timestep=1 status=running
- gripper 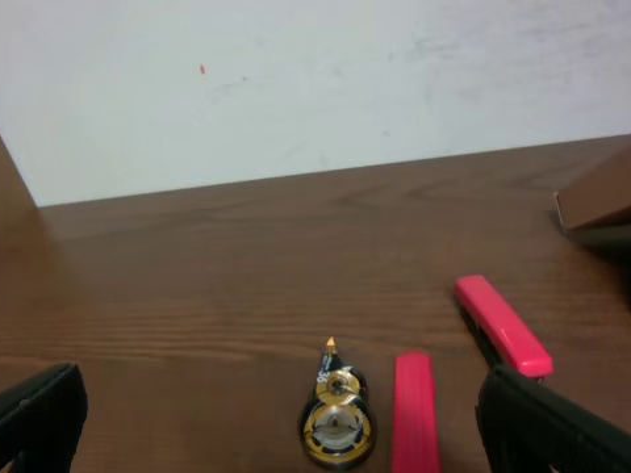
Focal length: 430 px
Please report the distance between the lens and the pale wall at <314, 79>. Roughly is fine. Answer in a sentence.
The camera sees the pale wall at <314, 79> at a depth of 0.56 m.
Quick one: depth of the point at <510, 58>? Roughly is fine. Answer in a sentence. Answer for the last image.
From where the picture was taken, the point at <510, 58> is about 0.54 m away.
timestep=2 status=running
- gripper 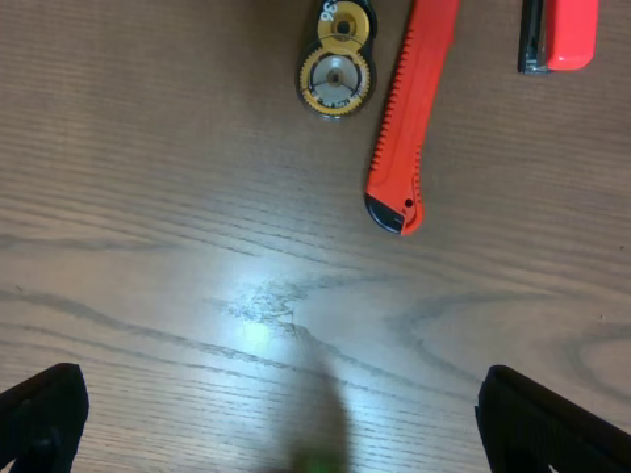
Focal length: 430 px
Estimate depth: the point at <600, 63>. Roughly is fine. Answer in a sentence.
Measured from the camera, the point at <600, 63> is 0.26 m away.
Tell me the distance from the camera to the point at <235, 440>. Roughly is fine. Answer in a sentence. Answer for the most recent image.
From where the picture was taken, the point at <235, 440> is about 0.31 m away.
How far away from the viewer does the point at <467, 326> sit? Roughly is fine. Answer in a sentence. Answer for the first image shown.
The point at <467, 326> lies at roughly 0.33 m from the camera.
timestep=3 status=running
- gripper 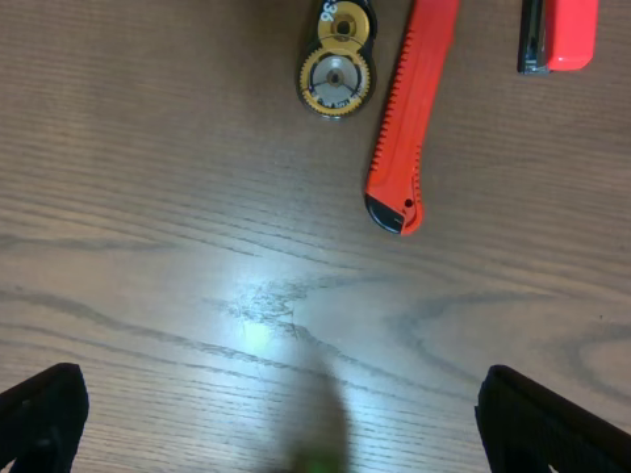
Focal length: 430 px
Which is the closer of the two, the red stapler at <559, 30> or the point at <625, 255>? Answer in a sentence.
Between the red stapler at <559, 30> and the point at <625, 255>, the one that comes first in depth is the red stapler at <559, 30>.
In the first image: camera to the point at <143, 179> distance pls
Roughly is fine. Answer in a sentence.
Seen from the camera, the point at <143, 179> lies at a depth of 0.66 m.
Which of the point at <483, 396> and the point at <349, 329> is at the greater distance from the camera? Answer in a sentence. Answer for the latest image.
Between the point at <483, 396> and the point at <349, 329>, the more distant from the lens is the point at <349, 329>.
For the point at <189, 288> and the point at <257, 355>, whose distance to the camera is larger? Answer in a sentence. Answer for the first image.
From the camera's viewpoint, the farther of the point at <189, 288> and the point at <257, 355> is the point at <189, 288>.
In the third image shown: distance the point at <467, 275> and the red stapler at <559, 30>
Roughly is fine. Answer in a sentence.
A straight line from the point at <467, 275> to the red stapler at <559, 30> would be 0.15 m long.
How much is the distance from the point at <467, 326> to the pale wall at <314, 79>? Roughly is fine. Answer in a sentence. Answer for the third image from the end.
From the point at <467, 326> to the pale wall at <314, 79> it is 0.38 m.
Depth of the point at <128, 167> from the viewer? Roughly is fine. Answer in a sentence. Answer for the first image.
In camera coordinates, the point at <128, 167> has a depth of 0.65 m.
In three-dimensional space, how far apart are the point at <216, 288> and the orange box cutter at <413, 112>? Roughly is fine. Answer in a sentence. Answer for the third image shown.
The distance from the point at <216, 288> to the orange box cutter at <413, 112> is 0.17 m.
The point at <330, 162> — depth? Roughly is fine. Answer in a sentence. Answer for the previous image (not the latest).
The range from the camera to the point at <330, 162> is 0.27 m.
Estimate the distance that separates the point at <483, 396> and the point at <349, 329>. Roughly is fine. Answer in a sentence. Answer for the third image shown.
The point at <483, 396> and the point at <349, 329> are 0.20 m apart.
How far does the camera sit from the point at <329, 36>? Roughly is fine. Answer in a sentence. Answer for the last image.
From the lens, the point at <329, 36> is about 0.24 m away.
